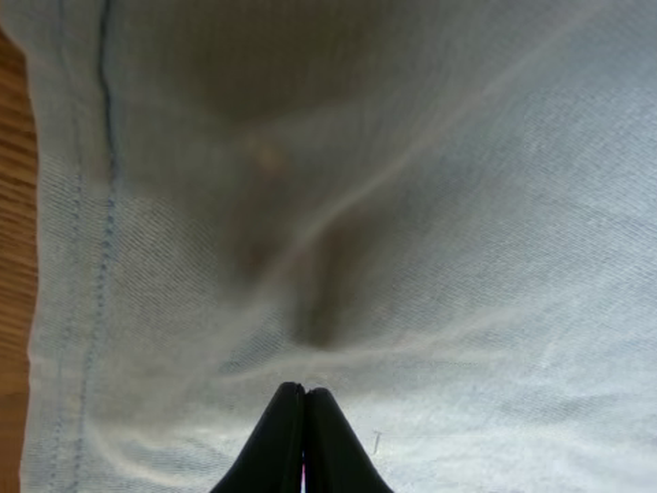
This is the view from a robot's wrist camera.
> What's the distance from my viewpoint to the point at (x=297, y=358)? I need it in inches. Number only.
4.4
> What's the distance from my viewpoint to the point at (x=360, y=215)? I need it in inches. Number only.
3.5
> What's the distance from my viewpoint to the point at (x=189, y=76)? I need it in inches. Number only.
2.9
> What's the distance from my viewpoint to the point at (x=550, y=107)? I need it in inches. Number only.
3.0
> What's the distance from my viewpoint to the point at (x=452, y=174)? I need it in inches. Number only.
3.3
